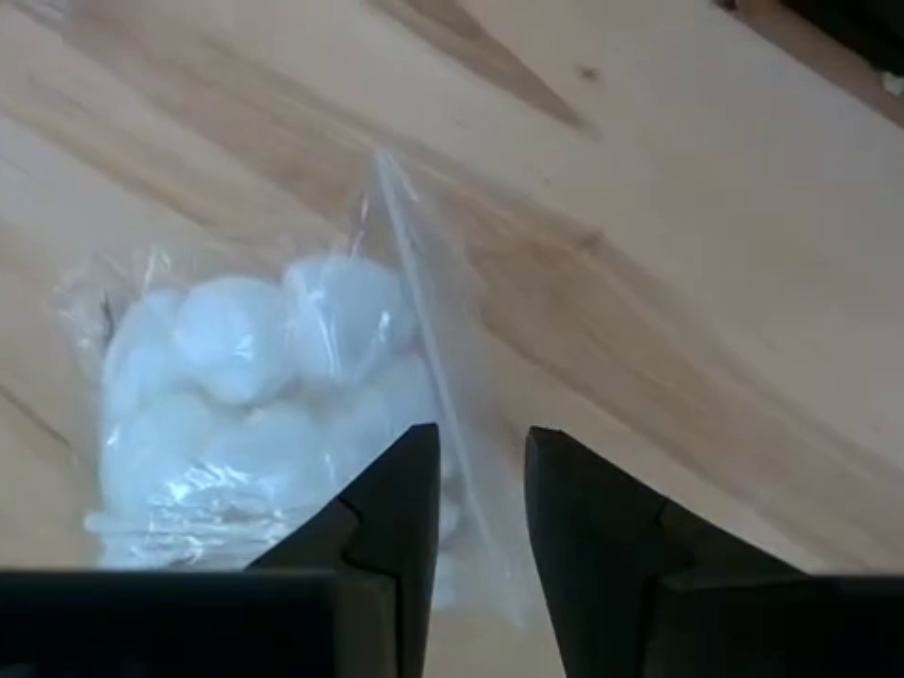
**Within 2.3 centimetres, is the end effector aimed at the white packet at 264,424? (yes/no)**
no

**What's the remaining forward stroke to the white packet at 264,424? Tell me briefly.**
About 2.5 centimetres, forward only.

